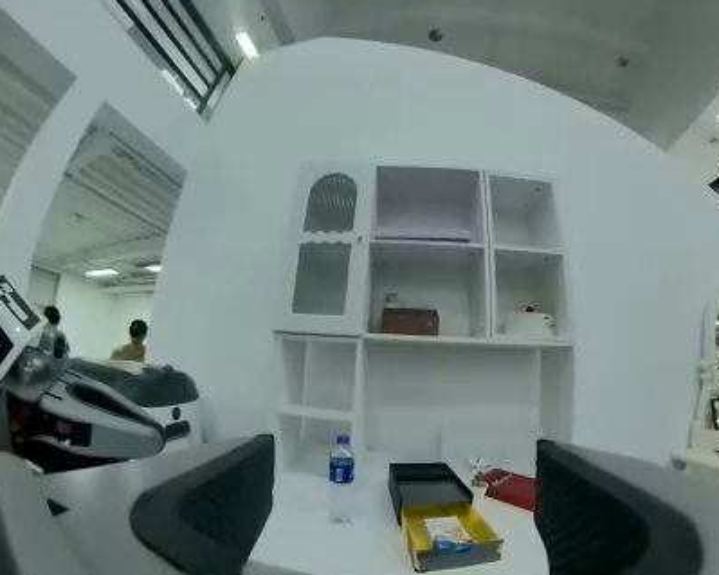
What's the distance to the spot at pixel [582, 460] from the camera position? No need to be exact.
=> approx. 5 cm
Okay, the spot at pixel [330, 404] versus the spot at pixel [361, 370]: which one's closer to the camera?
=> the spot at pixel [361, 370]
I'm wondering how far the spot at pixel [361, 370] is from the spot at pixel [328, 538]. No need to be exact.
=> approx. 47 cm
Report the depth value at the spot at pixel [242, 224]. No need to be exact.
=> approx. 149 cm
What depth would a depth sensor at the camera report for the spot at pixel [613, 159]? No need to be exact.
=> approx. 108 cm
What's the front-to-back distance from the spot at pixel [204, 465] to the spot at pixel [328, 538], relative to the camera? No need to be exact.
=> approx. 43 cm
Please determine how far apart the spot at pixel [242, 224] and the spot at pixel [582, 460] are. No need to be exact.
=> approx. 166 cm
